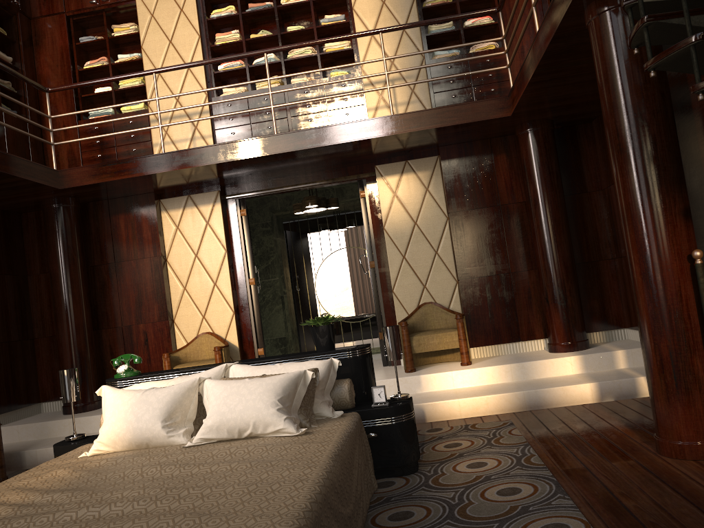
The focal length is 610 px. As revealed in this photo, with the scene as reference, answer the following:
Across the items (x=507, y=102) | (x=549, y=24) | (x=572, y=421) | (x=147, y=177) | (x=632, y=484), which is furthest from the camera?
(x=147, y=177)

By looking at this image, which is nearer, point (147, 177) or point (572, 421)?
point (572, 421)

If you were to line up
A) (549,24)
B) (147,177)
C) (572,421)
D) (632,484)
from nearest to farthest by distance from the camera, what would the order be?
(632,484), (549,24), (572,421), (147,177)

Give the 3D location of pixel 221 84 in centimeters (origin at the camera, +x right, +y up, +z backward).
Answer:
(-133, 182, -621)

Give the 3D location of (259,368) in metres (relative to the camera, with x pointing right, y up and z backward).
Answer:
(-0.48, -0.54, -3.19)

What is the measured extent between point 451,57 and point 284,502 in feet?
16.1

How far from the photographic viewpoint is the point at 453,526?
2.35m

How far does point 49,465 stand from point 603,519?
2.32 metres

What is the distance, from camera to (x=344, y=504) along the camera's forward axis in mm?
2142

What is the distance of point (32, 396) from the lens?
18.7 feet

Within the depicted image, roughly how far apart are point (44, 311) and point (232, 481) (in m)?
4.58

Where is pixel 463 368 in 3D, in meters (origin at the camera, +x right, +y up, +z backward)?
(0.88, -0.83, -4.82)

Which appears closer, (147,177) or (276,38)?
(147,177)

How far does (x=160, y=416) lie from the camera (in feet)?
8.91

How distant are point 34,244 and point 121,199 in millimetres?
964

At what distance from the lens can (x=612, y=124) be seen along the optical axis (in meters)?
2.95

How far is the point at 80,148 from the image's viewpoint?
6.04m

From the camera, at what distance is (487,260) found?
541 cm

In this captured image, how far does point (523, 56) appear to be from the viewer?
562 cm

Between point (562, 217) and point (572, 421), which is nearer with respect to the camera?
point (572, 421)

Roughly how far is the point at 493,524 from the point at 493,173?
369 centimetres

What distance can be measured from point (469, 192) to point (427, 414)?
2121mm

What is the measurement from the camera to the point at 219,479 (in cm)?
206
